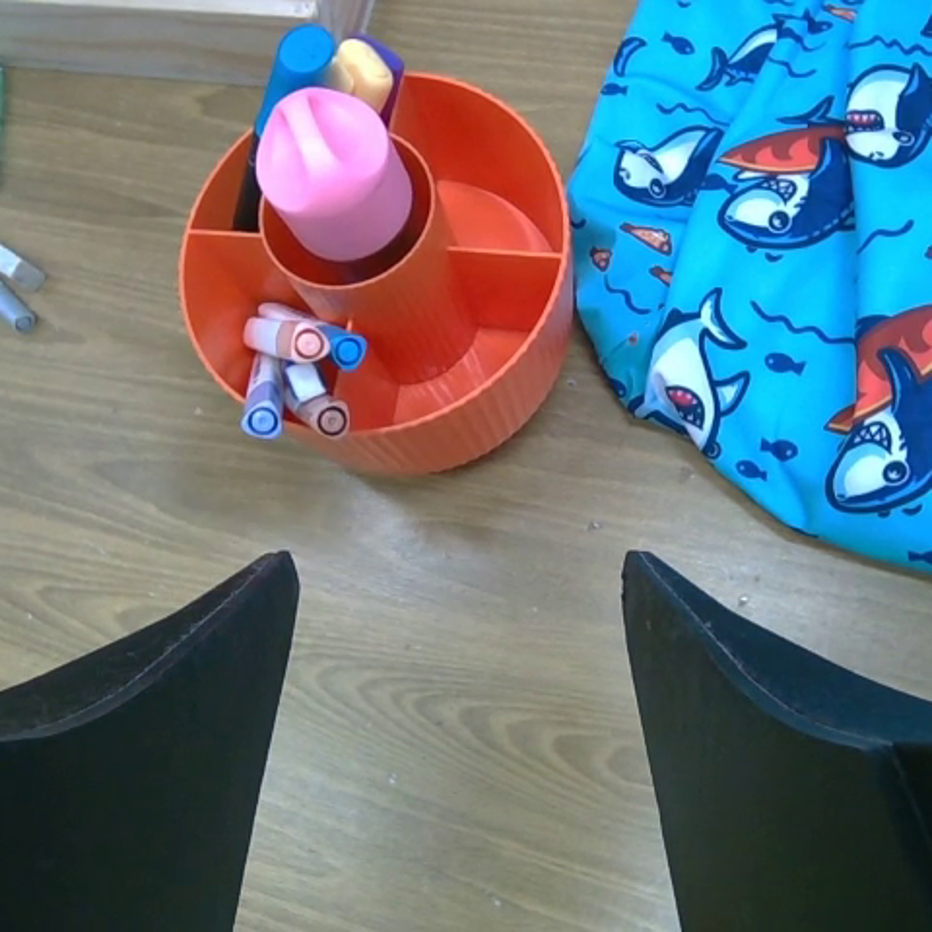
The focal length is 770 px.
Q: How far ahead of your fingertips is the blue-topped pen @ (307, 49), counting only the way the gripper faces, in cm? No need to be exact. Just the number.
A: 18
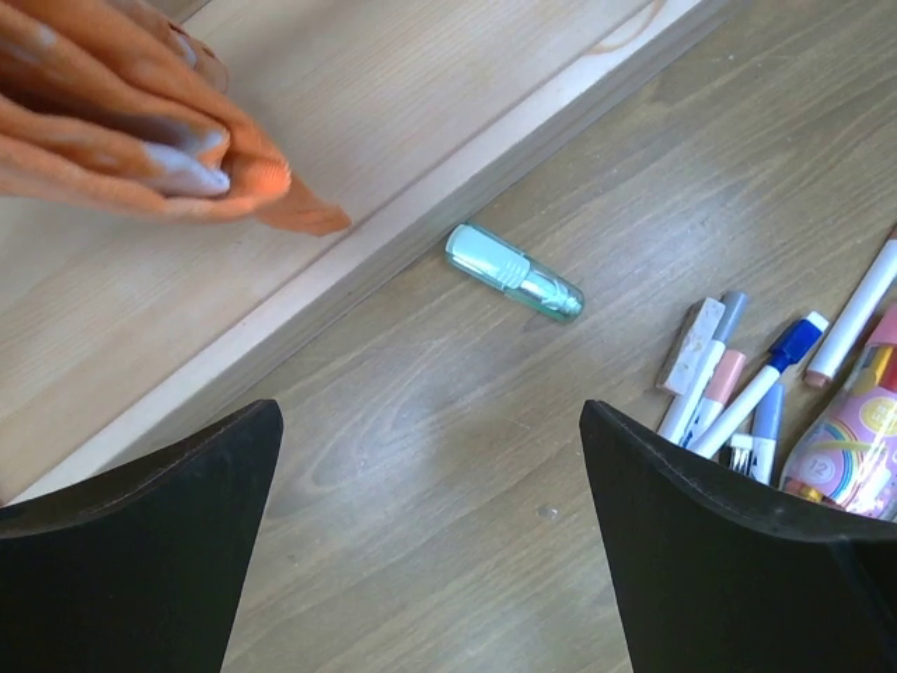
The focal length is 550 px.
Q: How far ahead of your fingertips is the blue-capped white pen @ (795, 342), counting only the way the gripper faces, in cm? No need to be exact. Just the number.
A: 11
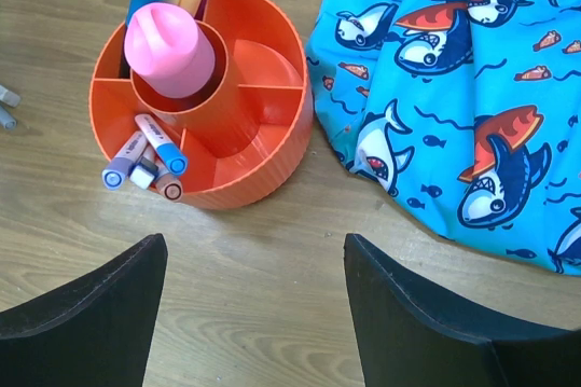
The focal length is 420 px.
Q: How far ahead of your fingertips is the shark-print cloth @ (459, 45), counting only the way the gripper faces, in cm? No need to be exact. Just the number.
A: 20
